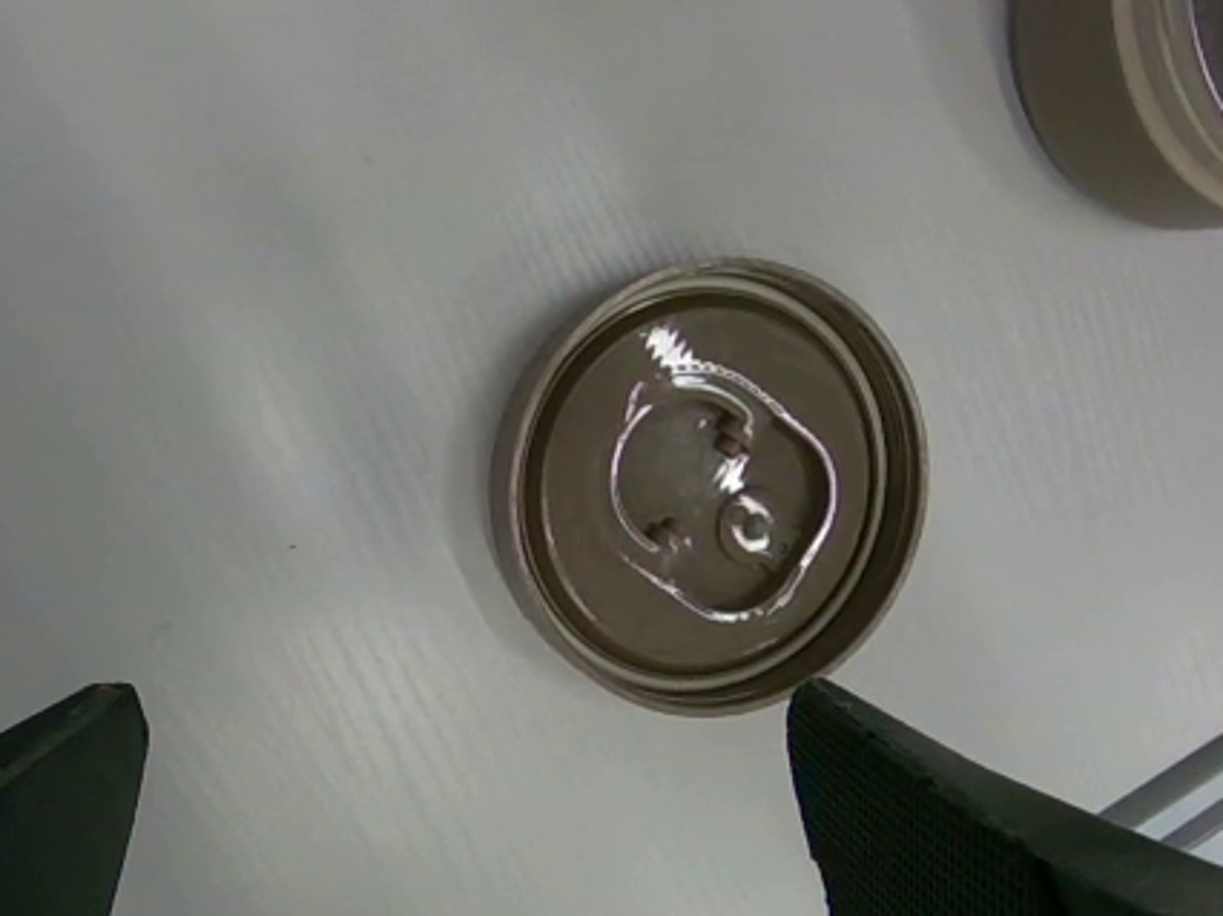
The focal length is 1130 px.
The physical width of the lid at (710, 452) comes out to 0.115 metres.
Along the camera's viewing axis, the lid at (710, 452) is 0.294 metres out.
